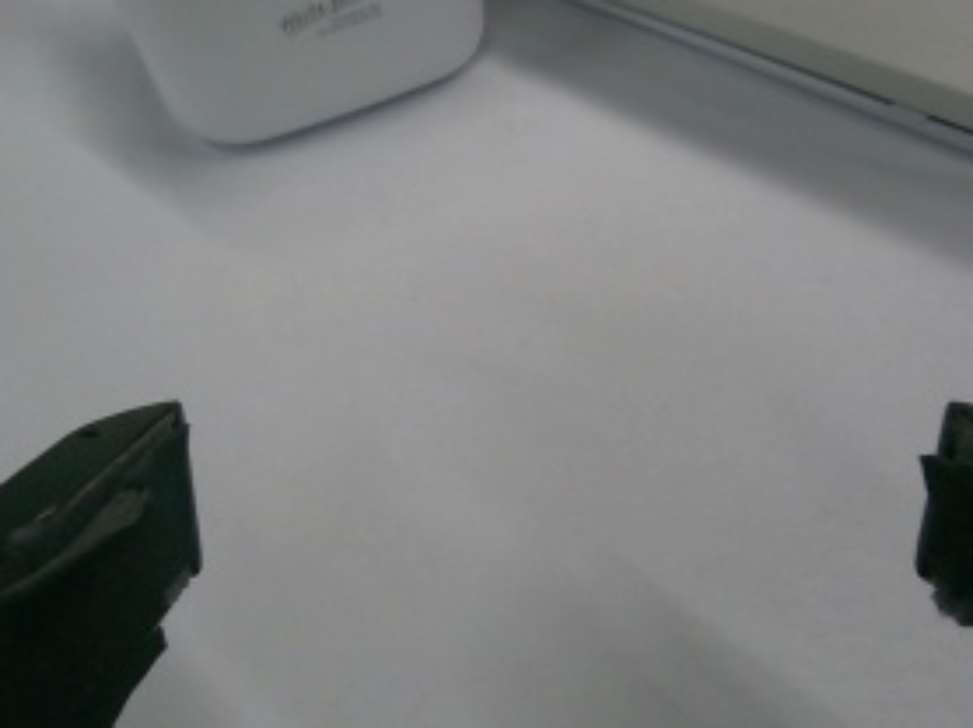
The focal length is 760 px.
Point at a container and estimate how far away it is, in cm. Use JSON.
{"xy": [281, 43], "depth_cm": 20.8}
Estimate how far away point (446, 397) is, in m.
0.173
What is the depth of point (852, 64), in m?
0.216
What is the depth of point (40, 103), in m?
0.260
